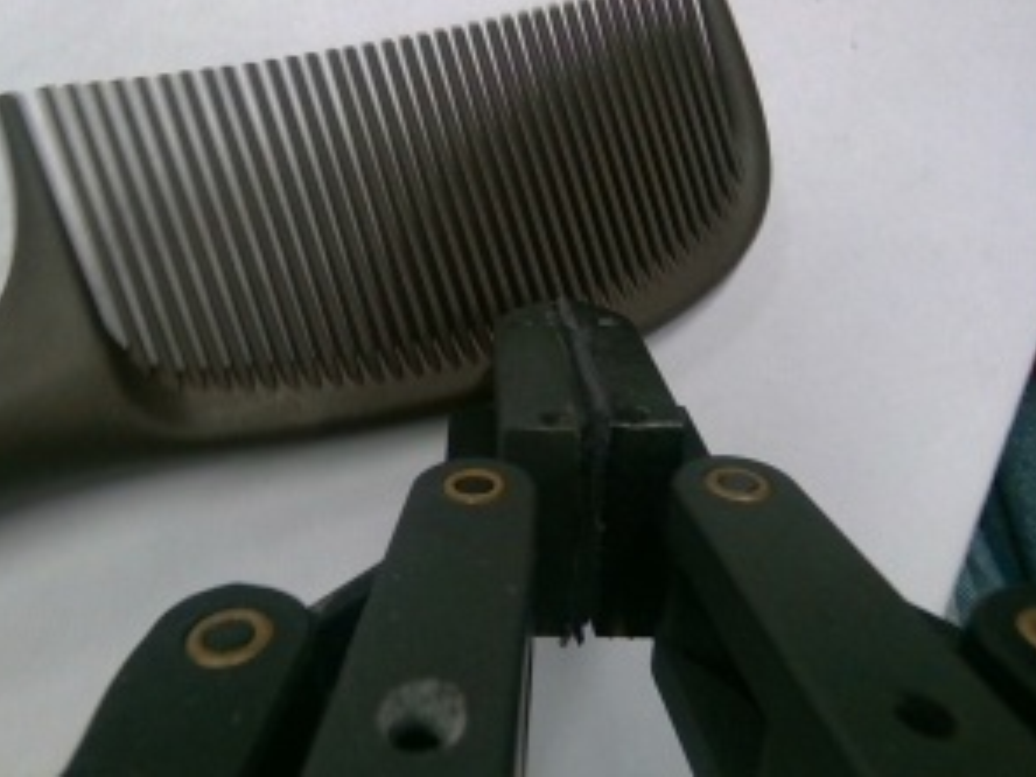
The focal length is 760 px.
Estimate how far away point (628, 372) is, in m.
0.084
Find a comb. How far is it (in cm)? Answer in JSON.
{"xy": [295, 215], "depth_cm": 9.9}
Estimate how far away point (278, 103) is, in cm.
10.0
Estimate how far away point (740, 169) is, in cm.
12.5
